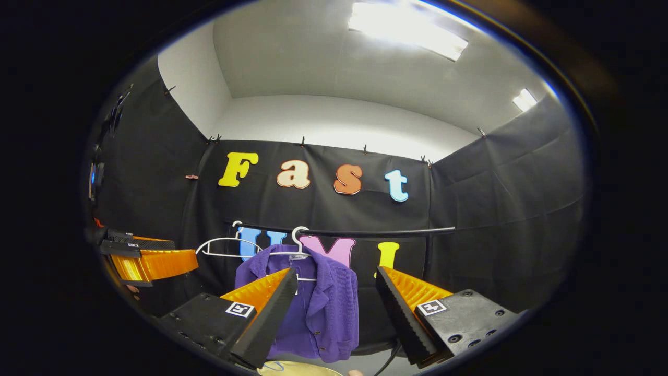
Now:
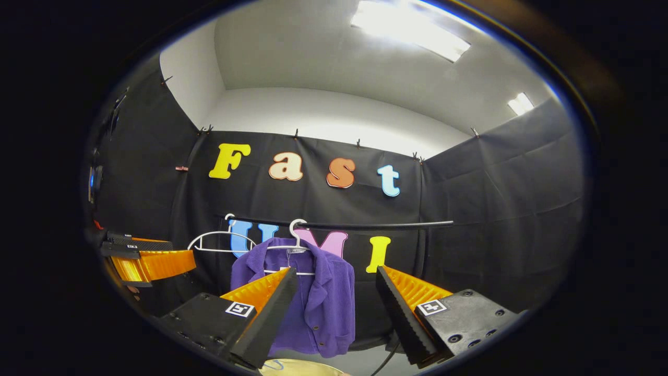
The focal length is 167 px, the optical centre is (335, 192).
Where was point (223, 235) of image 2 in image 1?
[231, 241]
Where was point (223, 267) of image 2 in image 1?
[231, 272]
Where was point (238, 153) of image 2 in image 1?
[246, 162]
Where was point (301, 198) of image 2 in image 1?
[309, 205]
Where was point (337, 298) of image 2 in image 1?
[339, 304]
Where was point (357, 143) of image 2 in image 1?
[363, 149]
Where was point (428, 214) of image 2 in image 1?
[437, 219]
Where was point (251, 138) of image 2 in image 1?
[259, 146]
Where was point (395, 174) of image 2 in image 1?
[403, 179]
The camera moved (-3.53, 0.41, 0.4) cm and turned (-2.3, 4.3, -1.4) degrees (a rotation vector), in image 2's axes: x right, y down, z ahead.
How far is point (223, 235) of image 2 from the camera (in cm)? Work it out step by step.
Match in image 1: (231, 241)
Lens distortion: too large to triangulate
Depth by eye ≈ 84.0 cm
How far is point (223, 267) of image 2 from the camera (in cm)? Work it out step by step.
Match in image 1: (231, 272)
Lens distortion: too large to triangulate
Depth by eye ≈ 76.9 cm
